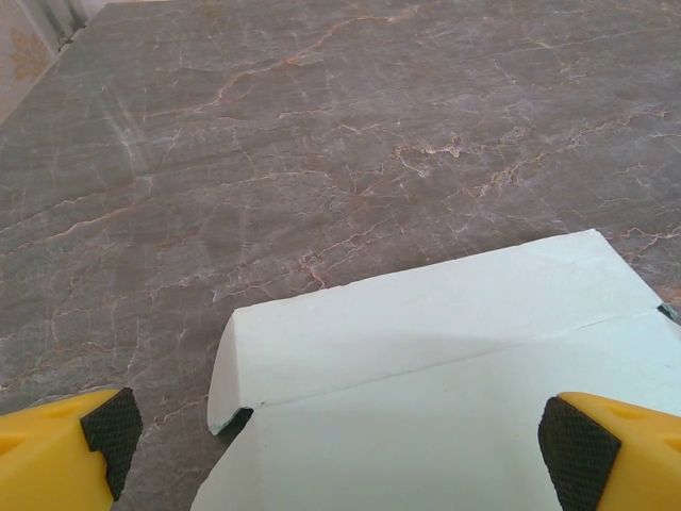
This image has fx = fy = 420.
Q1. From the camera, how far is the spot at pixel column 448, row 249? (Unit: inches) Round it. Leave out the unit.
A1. 8

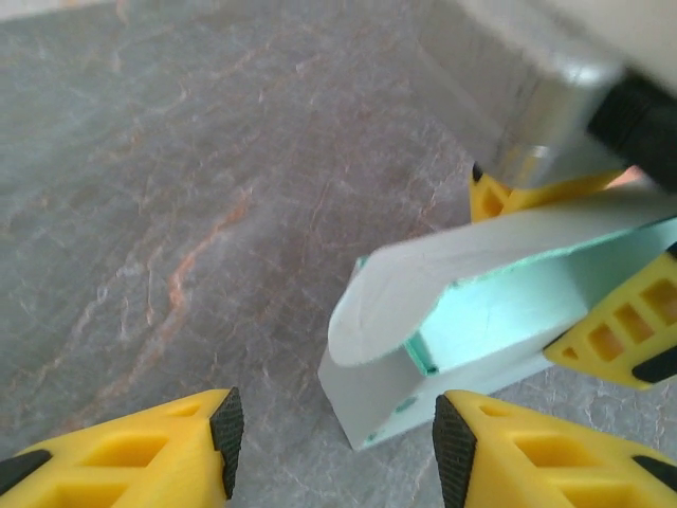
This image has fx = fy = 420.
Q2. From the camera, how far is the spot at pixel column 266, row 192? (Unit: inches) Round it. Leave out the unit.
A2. 10

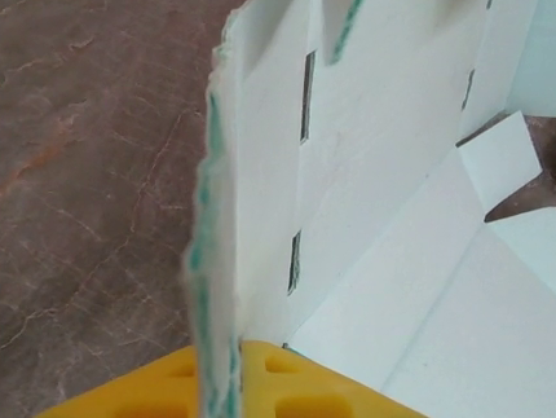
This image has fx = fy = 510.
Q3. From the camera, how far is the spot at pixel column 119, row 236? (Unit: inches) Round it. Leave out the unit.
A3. 8

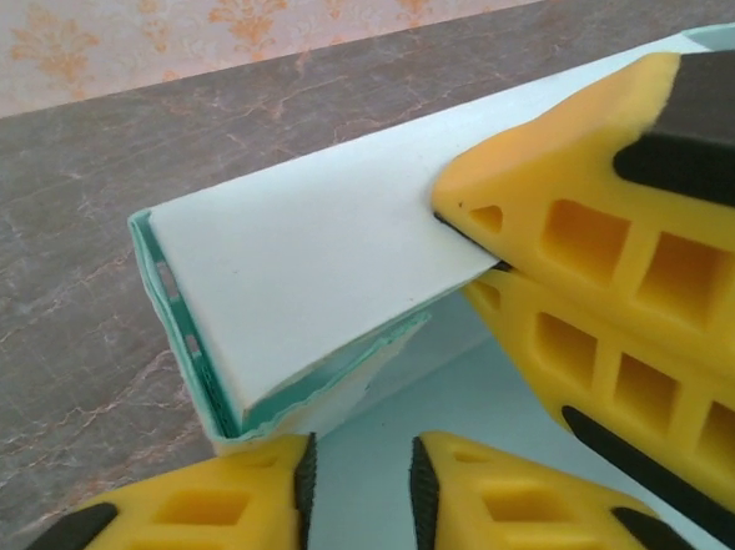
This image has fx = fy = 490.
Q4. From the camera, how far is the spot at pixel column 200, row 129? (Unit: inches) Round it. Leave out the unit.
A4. 13

